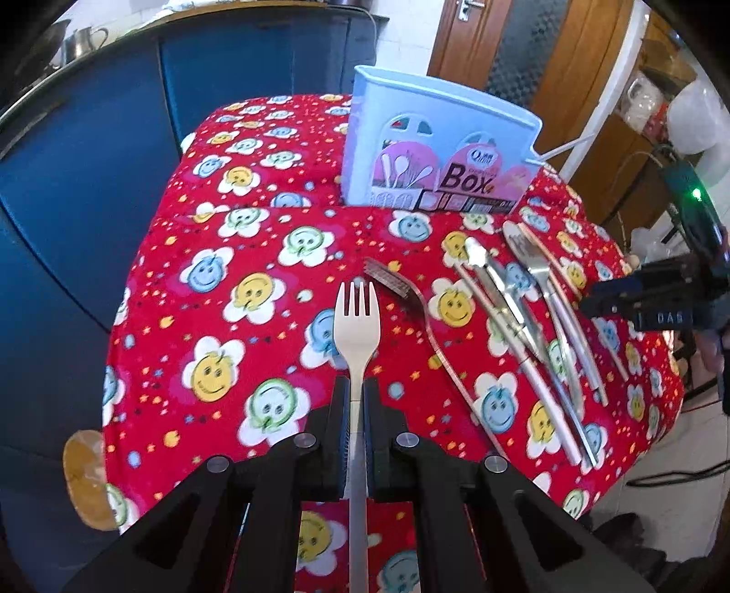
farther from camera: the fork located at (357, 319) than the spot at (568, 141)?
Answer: no
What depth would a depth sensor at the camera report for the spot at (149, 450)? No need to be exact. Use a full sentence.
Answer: From the viewpoint of this photo, the spot at (149, 450) is 4 inches away.
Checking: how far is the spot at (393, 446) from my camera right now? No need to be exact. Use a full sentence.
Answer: From the look of it, the spot at (393, 446) is 3 inches from the camera.
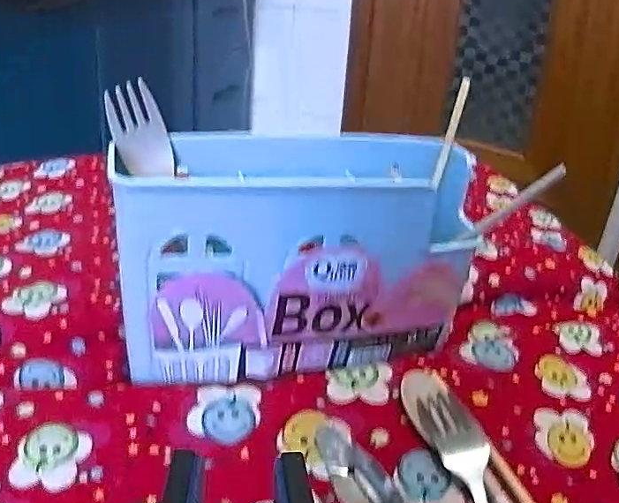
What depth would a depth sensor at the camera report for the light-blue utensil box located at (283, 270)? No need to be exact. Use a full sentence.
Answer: From the viewpoint of this photo, the light-blue utensil box located at (283, 270) is 10 inches away.
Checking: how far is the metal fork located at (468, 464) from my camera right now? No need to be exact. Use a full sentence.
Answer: From the look of it, the metal fork located at (468, 464) is 9 inches from the camera.
